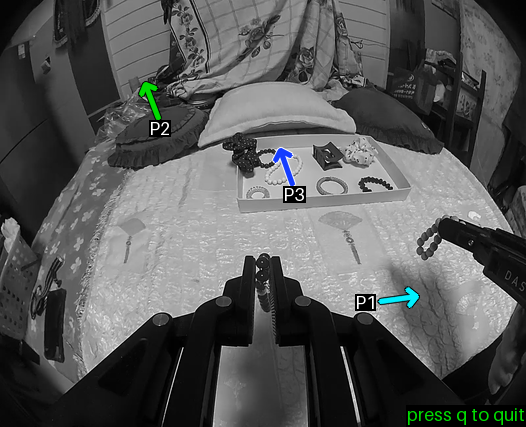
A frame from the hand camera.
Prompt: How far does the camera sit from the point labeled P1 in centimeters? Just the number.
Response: 21.3

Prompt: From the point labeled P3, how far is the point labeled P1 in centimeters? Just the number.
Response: 42.1

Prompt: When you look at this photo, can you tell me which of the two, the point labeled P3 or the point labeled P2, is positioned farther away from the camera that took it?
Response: point labeled P2

